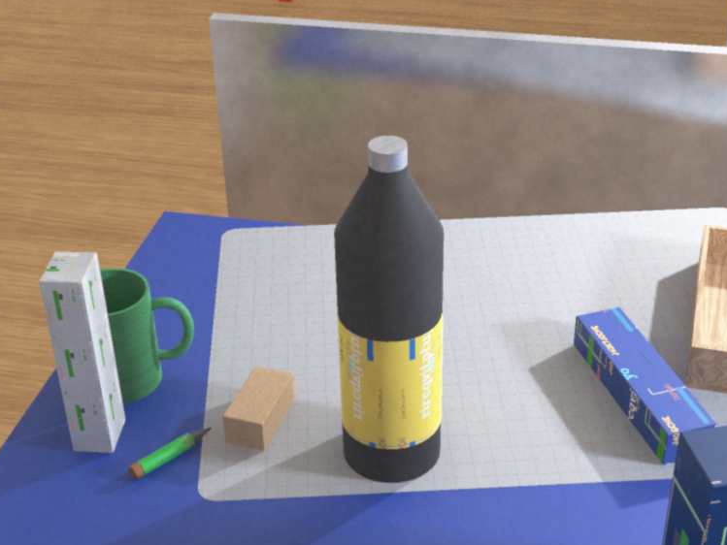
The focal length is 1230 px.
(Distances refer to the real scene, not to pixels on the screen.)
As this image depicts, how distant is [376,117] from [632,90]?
331mm

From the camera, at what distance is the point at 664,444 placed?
42.30 inches

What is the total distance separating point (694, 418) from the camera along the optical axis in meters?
1.081

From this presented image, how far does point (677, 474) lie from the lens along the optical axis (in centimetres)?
88.9

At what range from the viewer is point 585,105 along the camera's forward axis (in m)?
1.535

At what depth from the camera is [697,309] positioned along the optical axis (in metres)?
1.194

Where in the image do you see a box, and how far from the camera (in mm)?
[259,408], 1112 mm

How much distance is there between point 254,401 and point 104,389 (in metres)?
0.136

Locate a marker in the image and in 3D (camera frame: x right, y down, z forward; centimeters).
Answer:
(165, 454), at (-17.7, 16.2, 109.5)

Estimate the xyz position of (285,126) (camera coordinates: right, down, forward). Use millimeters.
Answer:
(-104, -196, 1648)

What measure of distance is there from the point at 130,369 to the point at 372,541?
295 mm

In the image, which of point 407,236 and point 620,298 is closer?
point 407,236

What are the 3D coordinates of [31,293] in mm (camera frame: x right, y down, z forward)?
(-777, 49, 2871)

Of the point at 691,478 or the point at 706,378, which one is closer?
the point at 691,478

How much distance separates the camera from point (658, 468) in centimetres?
108.2

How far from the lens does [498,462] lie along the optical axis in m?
1.094

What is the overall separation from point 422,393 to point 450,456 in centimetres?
10.1

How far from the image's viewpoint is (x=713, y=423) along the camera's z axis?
1075mm

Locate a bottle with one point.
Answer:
[389, 321]
